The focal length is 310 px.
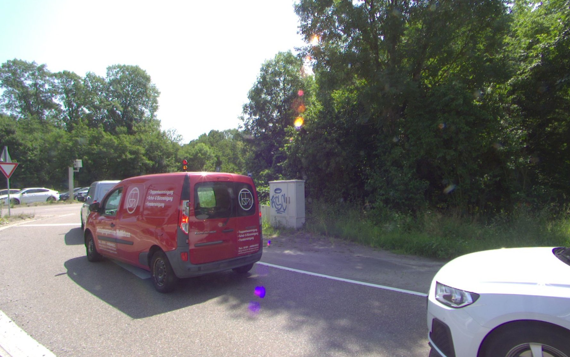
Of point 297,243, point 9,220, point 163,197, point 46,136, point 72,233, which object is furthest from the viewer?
point 46,136

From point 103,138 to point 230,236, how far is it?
5322 centimetres

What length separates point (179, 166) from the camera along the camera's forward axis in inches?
2392

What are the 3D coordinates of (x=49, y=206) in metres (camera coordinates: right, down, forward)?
(-17.39, 1.97, 22.80)

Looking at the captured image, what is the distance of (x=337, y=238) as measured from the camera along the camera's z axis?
9.30 metres

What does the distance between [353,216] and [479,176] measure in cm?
484

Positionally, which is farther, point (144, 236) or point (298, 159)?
point (298, 159)

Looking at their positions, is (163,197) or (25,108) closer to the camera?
(163,197)

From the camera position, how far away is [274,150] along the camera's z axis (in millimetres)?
19358

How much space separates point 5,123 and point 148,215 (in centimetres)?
5508

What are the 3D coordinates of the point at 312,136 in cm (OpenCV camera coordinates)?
(115, -168, 1310)

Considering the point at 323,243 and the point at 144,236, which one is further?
the point at 323,243

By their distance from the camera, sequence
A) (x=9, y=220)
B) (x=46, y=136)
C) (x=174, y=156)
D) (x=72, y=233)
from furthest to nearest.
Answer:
(x=174, y=156) > (x=46, y=136) > (x=9, y=220) > (x=72, y=233)

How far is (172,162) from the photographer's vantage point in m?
57.3

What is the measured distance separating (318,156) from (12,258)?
9.42 meters

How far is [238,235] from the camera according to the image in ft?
16.4

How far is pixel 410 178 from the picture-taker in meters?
10.6

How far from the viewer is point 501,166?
1338cm

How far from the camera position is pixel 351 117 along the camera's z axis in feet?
45.0

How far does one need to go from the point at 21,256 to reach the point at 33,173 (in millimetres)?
47919

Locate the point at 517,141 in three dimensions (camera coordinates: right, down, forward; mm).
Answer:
(7744, -1169, 10730)

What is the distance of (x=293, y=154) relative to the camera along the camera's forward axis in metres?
13.9

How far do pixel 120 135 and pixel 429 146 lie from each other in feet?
172
